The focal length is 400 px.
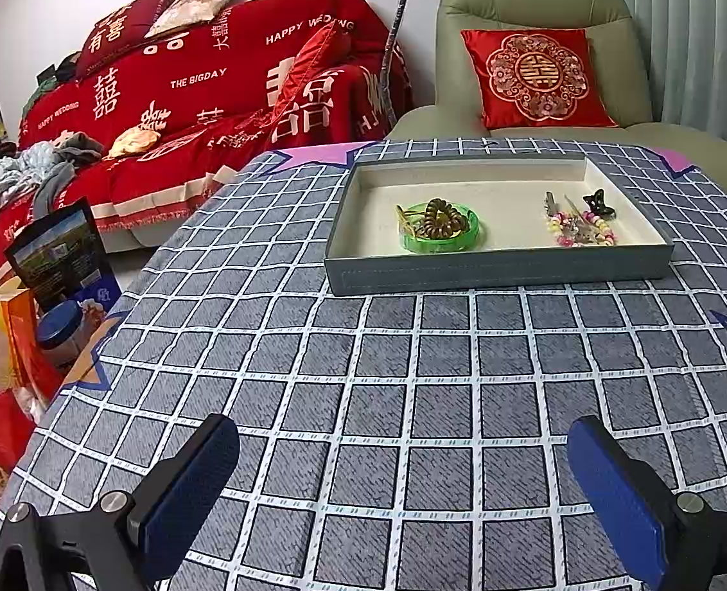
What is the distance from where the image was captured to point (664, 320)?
23.7 centimetres

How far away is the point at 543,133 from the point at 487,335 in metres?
0.899

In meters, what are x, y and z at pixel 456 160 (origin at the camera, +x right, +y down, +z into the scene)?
(0.108, -0.161, 0.441)

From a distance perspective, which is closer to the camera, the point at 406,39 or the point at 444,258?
the point at 444,258

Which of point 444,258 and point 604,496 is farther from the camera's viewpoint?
point 444,258

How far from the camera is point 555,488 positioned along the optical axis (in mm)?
168

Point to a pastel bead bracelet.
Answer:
(585,232)

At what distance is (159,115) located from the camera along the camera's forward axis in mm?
1580

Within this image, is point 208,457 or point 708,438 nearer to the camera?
point 208,457

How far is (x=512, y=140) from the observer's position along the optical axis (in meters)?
0.573

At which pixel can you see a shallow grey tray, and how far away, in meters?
(501, 276), 0.289 meters

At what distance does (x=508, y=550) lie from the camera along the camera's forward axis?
14.9 cm

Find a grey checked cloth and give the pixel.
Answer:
(399, 379)

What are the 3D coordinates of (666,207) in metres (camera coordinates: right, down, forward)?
(0.363, -0.111, 0.369)

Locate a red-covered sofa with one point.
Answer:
(206, 90)

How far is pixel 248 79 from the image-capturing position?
147.4 cm

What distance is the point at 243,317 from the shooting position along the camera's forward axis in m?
0.316

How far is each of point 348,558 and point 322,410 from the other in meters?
0.094

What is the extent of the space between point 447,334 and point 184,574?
0.226m

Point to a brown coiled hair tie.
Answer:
(442, 216)

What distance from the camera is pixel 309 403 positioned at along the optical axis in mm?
240

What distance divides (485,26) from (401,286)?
1.238 m
